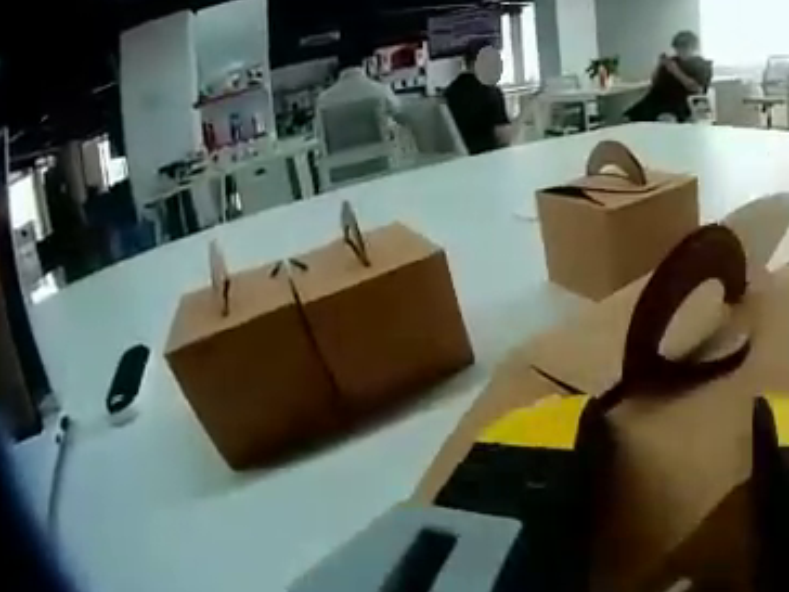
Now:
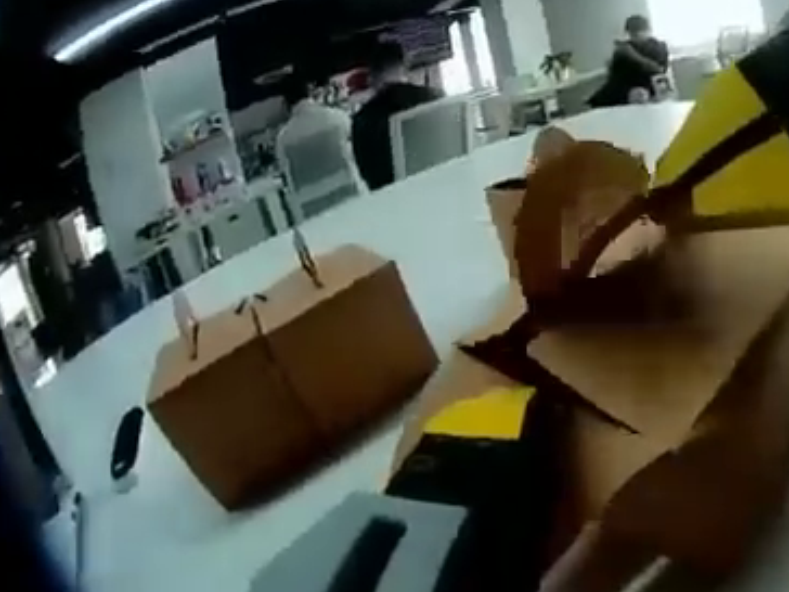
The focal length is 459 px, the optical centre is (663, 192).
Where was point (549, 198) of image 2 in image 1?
moved
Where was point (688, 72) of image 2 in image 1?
[731, 95]
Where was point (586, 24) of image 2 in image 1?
[636, 35]
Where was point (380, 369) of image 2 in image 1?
[414, 352]
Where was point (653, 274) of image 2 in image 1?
moved
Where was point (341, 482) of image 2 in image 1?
[359, 457]
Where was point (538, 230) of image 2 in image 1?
moved
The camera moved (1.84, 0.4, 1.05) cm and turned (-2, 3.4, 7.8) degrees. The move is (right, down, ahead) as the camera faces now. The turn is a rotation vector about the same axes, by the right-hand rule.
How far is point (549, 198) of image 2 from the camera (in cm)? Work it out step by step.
Same point in image 1: it moved, so can't triangulate
Depth ≈ 12.5 cm
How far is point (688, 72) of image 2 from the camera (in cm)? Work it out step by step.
Same point in image 1: (731, 95)
Lens distortion: small
Without the rotation = (731, 95) rotated by (2, -3.4, -7.8) degrees = (689, 72)
Parallax in x = 689 − 688 = 1 px, too small to triangulate
Depth ≈ 468.1 cm
